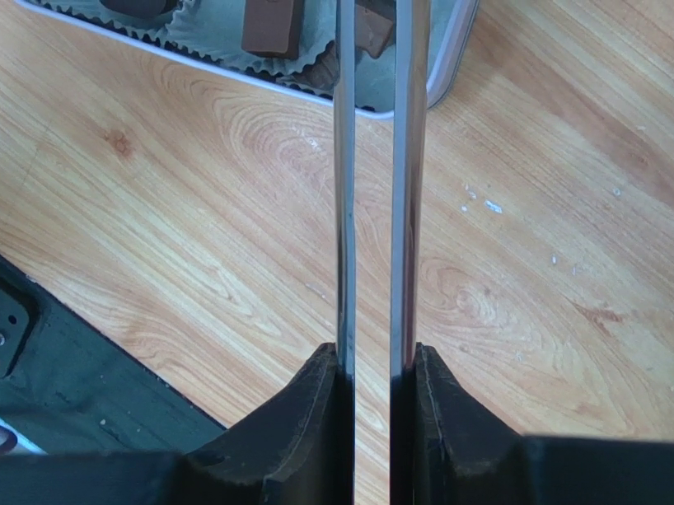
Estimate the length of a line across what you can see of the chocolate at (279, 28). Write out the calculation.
Physical size ~ 2.4 cm
Edges: (243, 25), (301, 30)
Size in pixels = sqrt((301 - 243)**2 + (30 - 25)**2) = 58 px
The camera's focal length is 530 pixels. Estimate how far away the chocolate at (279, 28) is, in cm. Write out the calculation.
Distance = focal length * physical size / size in pixels = 530 * 2.4 / 58 = 21.9 cm
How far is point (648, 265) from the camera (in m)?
0.243
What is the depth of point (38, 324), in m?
0.341
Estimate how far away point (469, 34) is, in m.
0.223
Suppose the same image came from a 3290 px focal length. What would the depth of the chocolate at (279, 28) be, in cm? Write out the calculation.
Distance = focal length * physical size / size in pixels = 3290 * 2.4 / 58 = 136.1 cm
